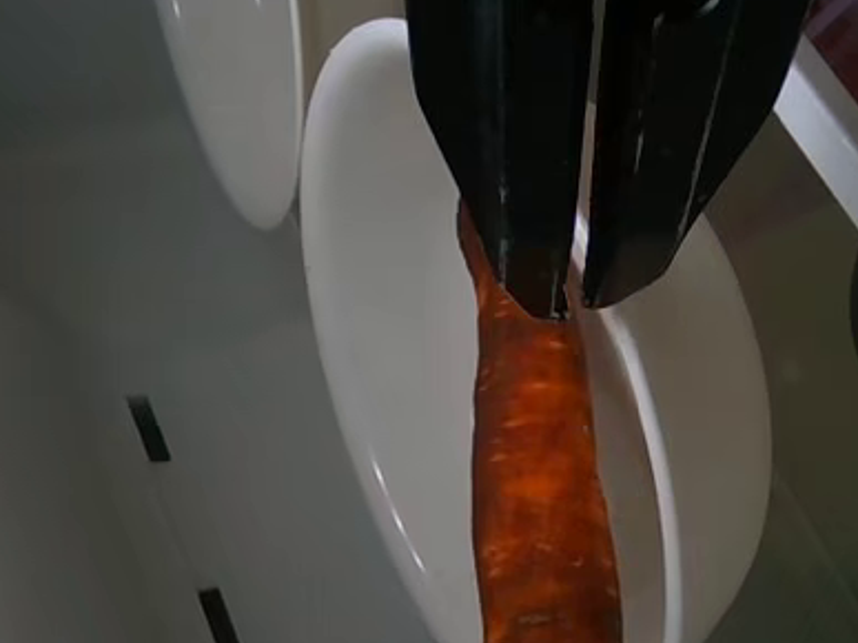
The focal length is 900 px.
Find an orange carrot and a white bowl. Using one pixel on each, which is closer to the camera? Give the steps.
Orange carrot: at (542, 526), depth ≈ 13.3 cm
White bowl: at (366, 302), depth ≈ 24.9 cm
Depths: 13.3 < 24.9
Closer to the camera: orange carrot
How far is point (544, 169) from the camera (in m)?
0.076
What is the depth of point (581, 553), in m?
0.132
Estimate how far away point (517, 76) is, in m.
0.067
